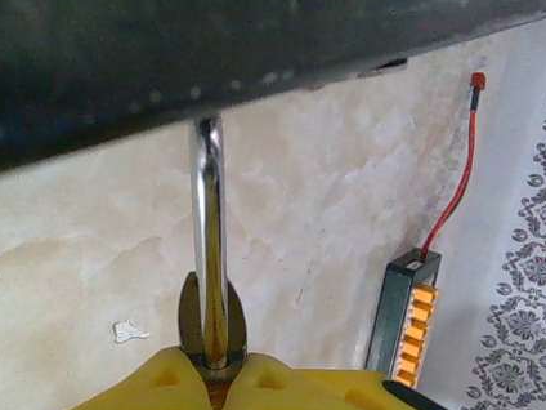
Query: Estimate the distance from the camera to the surface at (505,138).
(A) 0.581 m
(B) 0.900 m
Result: A
Query: Who's farther from the camera here, the surface at (292,191) or the surface at (269,117)?
(A) the surface at (269,117)
(B) the surface at (292,191)
Result: B
Query: Say whether the surface at (309,285) sits closer to the lens than the surface at (99,215) does.
(A) Yes
(B) No
Result: B
Query: Depth of the surface at (545,383) from the viewer?
(A) 0.553 m
(B) 1.079 m
Result: A
